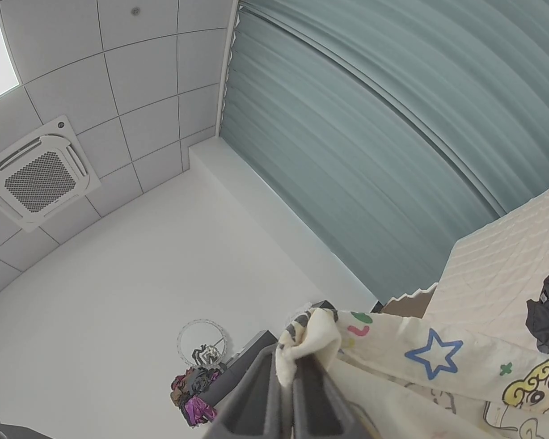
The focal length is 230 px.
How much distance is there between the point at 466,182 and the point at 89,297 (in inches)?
135.20

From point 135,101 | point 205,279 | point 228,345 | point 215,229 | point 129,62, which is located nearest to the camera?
point 129,62

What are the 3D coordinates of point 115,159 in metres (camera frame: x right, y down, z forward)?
(-1.606, -0.609, 2.031)

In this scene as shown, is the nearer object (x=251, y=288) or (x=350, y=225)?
(x=350, y=225)

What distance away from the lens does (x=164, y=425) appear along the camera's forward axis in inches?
63.08

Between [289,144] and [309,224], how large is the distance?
2.984ft

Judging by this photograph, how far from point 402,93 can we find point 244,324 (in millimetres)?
2393

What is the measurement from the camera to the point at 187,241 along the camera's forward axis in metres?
2.54

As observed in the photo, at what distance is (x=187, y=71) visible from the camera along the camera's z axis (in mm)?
1879

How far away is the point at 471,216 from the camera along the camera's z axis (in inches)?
48.34

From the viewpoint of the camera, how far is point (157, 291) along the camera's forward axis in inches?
86.65

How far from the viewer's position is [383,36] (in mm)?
1070

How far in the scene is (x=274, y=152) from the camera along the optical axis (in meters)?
2.36

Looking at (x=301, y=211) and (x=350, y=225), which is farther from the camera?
(x=301, y=211)

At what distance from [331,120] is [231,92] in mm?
1278

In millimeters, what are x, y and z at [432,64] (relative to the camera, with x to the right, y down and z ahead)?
(863, -864, 973)

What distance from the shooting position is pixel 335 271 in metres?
2.43

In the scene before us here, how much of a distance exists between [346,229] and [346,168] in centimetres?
64.6

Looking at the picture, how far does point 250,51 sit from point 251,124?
2.474 ft

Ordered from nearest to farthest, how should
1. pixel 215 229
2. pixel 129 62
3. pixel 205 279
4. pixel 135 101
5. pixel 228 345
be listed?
1. pixel 129 62
2. pixel 135 101
3. pixel 228 345
4. pixel 205 279
5. pixel 215 229

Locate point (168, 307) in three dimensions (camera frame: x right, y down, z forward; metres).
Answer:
(-1.089, 0.897, 2.157)

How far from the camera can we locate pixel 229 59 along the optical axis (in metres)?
2.05

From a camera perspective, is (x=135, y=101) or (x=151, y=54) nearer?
(x=151, y=54)
